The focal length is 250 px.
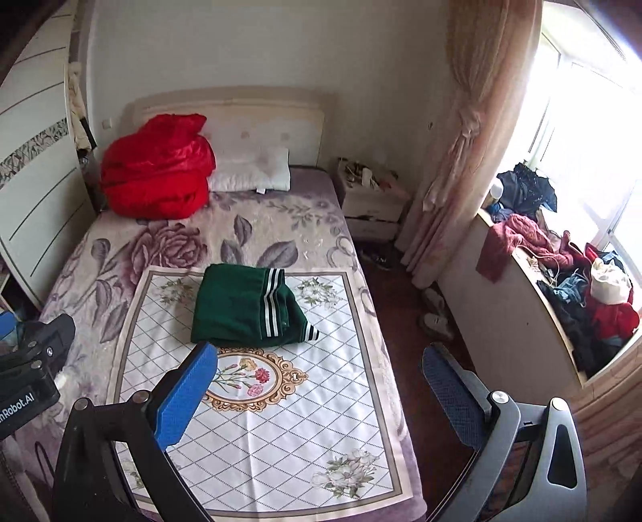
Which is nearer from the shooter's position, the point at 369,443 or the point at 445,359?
the point at 445,359

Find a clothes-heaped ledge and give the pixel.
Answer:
[569, 276]

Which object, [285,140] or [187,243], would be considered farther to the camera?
[285,140]

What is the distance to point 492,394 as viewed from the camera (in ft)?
0.228

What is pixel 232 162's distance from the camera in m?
1.253

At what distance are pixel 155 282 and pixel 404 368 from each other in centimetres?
114.8

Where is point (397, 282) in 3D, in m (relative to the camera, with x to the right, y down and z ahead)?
(0.492, 0.062, 1.505)

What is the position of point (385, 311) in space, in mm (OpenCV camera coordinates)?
(367, 214, 1338)

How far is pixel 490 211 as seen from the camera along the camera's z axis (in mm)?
1094

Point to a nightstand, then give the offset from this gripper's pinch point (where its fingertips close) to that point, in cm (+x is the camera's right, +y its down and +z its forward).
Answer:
(372,201), offset (33.1, -48.3, 134.6)

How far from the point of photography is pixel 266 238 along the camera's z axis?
3.240ft

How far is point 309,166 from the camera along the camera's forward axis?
1.492 meters

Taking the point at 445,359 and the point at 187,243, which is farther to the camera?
the point at 187,243

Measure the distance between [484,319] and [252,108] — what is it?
1.728 m

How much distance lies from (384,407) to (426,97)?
182.2 centimetres

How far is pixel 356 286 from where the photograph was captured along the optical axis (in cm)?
88.0

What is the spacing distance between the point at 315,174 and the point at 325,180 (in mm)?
81

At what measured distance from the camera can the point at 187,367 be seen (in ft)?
0.297

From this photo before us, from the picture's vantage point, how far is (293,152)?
141.6 cm
